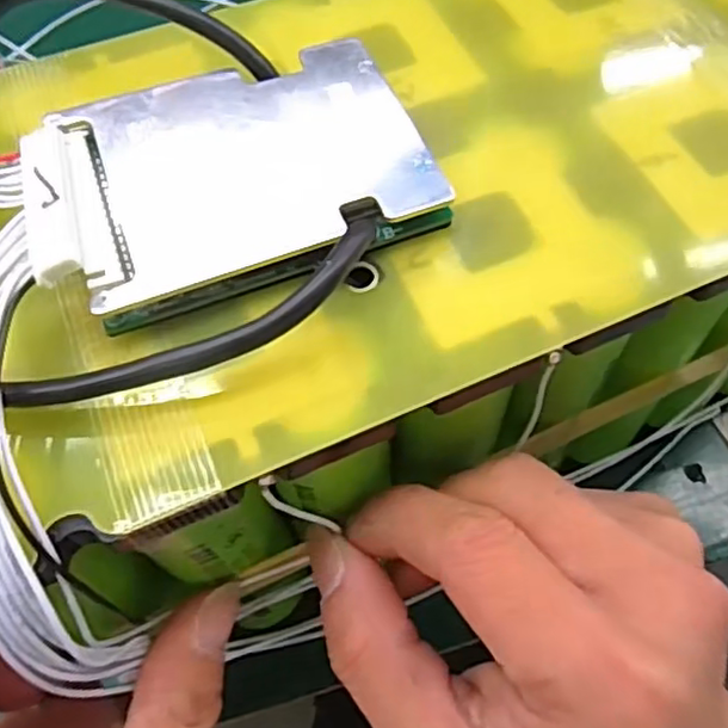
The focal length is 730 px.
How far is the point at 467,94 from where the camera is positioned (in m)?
0.191

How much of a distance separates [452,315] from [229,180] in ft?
0.196

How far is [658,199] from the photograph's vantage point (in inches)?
6.78

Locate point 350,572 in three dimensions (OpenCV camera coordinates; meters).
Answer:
(-0.003, 0.049, 0.181)

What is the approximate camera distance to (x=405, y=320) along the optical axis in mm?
160

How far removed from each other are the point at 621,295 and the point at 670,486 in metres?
0.157

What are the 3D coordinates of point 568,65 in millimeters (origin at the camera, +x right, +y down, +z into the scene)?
(58, -84, 195)

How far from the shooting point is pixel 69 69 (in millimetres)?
200

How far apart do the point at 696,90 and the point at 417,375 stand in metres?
0.116

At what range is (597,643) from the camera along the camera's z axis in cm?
14.2

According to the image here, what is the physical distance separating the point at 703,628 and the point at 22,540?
0.433 feet

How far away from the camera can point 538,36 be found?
200 millimetres

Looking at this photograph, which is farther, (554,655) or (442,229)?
(442,229)

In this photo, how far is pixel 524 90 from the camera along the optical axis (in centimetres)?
19.1

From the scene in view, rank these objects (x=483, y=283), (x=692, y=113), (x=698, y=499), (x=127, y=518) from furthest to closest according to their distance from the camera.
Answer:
1. (x=698, y=499)
2. (x=692, y=113)
3. (x=483, y=283)
4. (x=127, y=518)

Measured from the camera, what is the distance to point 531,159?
0.592ft

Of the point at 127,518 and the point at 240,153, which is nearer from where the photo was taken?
the point at 127,518

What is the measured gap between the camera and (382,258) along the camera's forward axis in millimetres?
167

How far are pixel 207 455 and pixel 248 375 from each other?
1.8 cm

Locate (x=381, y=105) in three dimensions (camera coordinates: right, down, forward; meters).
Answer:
(0.005, -0.064, 0.175)

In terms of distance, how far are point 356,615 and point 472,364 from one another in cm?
6.6

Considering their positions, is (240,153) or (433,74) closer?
(240,153)

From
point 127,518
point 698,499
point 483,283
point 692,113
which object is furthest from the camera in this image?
point 698,499
